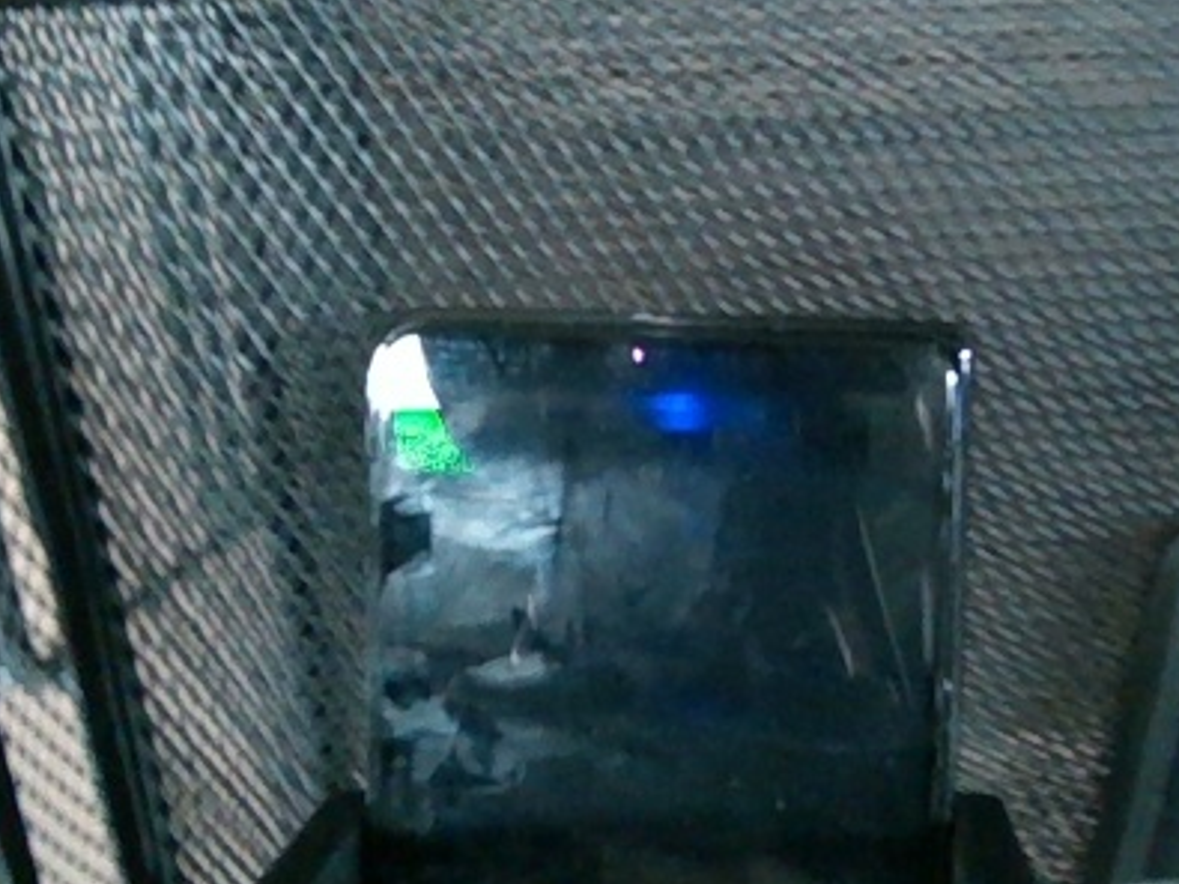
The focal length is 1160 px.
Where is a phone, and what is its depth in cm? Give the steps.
Position in the image: (670, 542)
Edge pixels: (377, 723), (950, 728)
Size in the image = sqrt((950 - 377)^2 + (728 - 723)^2) = 573 px
Physical size: about 7.0 cm
Depth = focal length * physical size / size in the image = 1160 * 7.0 / 573 = 14.2 cm
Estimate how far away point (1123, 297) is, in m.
0.271
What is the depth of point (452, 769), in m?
0.141
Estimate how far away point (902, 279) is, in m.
0.268
